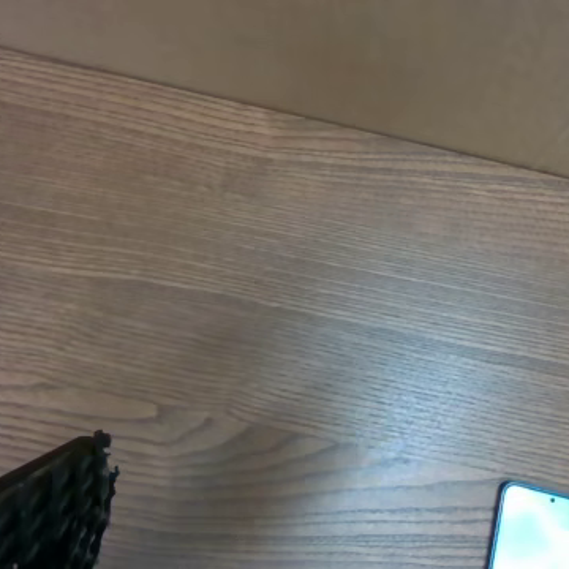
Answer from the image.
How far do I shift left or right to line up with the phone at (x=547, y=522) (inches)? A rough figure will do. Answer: Right 5 inches.
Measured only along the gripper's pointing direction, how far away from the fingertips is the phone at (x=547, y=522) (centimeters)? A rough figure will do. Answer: 19 centimeters.
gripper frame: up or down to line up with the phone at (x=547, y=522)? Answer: Down.
